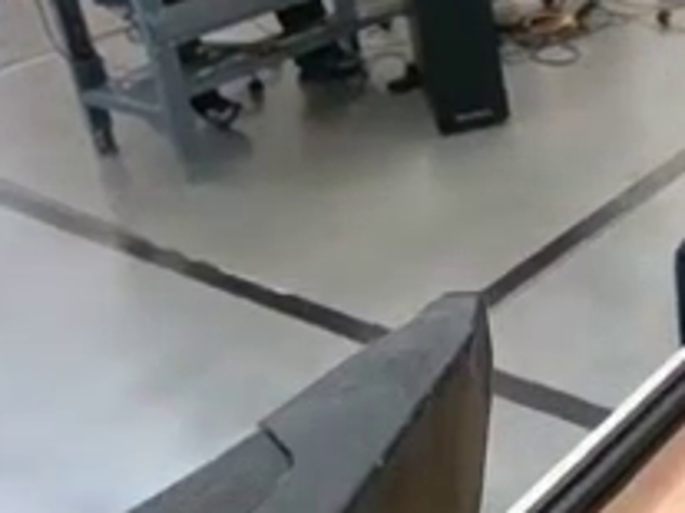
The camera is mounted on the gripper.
Q1. Is the camera more than 2 meters away from the surface at (153, 365)? True or false?
A1. true

Q2. Is the camera more than 4 meters away from the surface at (236, 402)? True or false?
A2. false

Q3. Is the camera more than 8.2 meters away from the surface at (402, 143)? True or false?
A3. false

Q4. Is the camera more than 1 meter away from the surface at (607, 167)? True or false?
A4. true

Q5. Is the camera more than 8 meters away from the surface at (253, 246)? True or false?
A5. false

Q6. Is the camera more than 6 meters away from the surface at (273, 41)? True or false?
A6. false

